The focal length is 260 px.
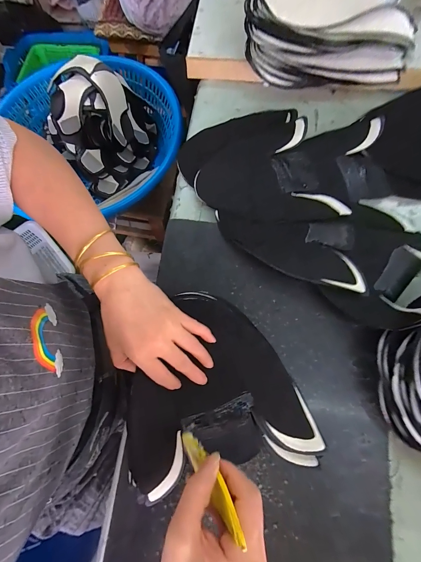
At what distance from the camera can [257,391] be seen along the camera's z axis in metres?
0.31

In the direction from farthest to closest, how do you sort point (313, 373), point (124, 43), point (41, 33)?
point (41, 33) > point (124, 43) > point (313, 373)

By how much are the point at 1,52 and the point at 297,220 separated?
6.575 feet

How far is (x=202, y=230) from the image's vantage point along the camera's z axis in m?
0.38

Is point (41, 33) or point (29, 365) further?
point (41, 33)

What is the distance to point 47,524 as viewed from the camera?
0.35m

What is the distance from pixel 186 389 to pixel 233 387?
2.13 inches

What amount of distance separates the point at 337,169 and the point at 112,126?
0.52 meters

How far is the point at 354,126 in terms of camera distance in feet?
1.57

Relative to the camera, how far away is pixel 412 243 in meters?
0.41

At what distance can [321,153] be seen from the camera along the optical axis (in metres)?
0.46

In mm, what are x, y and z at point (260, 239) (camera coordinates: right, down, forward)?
(63, -55, 364)

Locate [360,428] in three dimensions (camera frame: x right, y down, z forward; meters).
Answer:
(0.169, 0.171, 0.326)

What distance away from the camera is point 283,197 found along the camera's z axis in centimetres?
41.3

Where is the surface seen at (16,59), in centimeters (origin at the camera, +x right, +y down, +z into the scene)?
(-112.6, -127.2, 139.0)

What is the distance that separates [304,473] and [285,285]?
0.714 ft

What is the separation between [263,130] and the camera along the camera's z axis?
18.21 inches

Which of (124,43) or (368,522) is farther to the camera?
(124,43)

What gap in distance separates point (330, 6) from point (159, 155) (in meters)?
0.50

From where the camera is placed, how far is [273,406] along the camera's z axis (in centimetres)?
30.6

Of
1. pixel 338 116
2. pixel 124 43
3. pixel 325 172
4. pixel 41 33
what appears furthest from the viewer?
pixel 41 33

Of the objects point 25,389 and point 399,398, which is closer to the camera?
point 25,389

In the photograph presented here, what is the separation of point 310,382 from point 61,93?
0.82 metres
